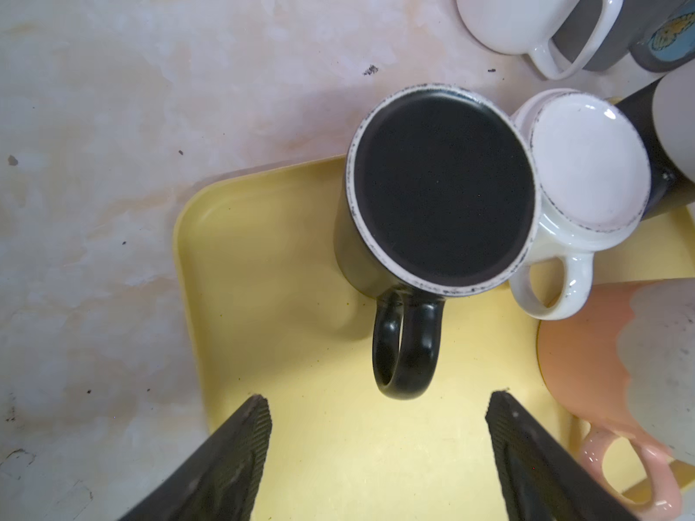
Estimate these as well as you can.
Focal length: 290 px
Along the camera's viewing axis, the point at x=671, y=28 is twenty-two centimetres out.
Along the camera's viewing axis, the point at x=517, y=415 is eight centimetres out.
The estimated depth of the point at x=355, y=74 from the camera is twenty-two centimetres.
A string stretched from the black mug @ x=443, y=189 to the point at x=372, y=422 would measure fourteen centimetres.
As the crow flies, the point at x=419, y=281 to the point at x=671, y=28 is thirty-four centimetres.
